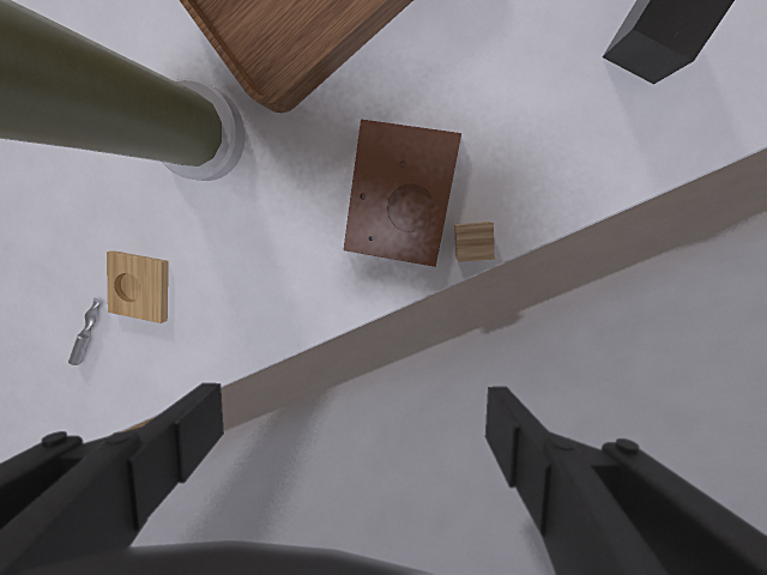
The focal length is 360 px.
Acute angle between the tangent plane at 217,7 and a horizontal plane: 0 degrees
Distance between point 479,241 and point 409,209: 3 in
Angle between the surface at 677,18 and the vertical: 90 degrees
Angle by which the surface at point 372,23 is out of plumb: 1 degree
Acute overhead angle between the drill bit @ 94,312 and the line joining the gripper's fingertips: 61 degrees
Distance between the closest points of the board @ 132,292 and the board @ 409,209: 8 in
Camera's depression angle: 76 degrees
